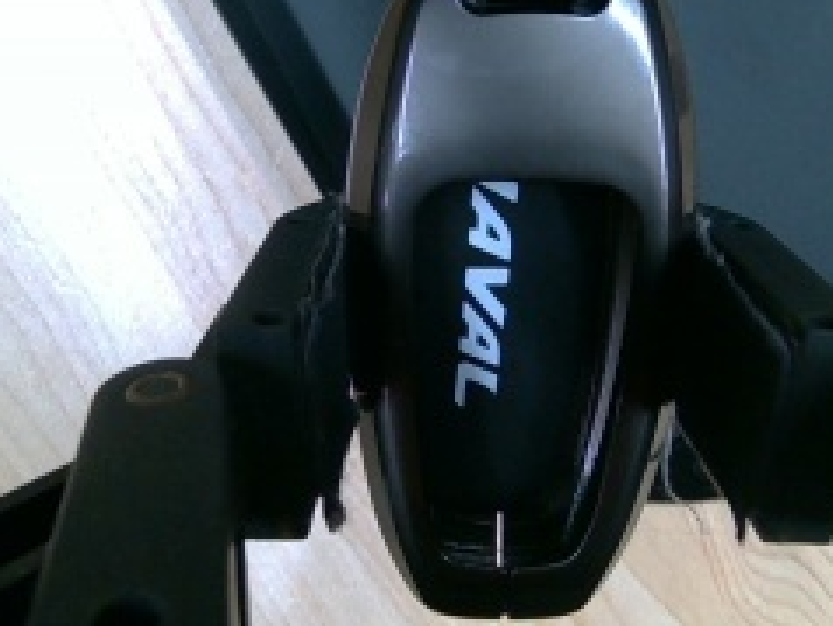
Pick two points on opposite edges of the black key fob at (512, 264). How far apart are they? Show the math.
Real size ≈ 3.6 cm
Opposite edges: (348, 264), (663, 264)
Apparent size = 663 - 348 = 315 px
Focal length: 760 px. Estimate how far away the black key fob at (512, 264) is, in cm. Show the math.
Depth = focal length × real size / apparent size = 760 × 3.6 / 315 = 8.7 cm
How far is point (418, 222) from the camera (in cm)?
8.5
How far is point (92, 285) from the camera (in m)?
0.184
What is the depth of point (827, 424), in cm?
7.2
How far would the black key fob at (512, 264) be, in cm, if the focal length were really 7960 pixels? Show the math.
Depth = focal length × real size / apparent size = 7960 × 3.6 / 315 = 91.0 cm
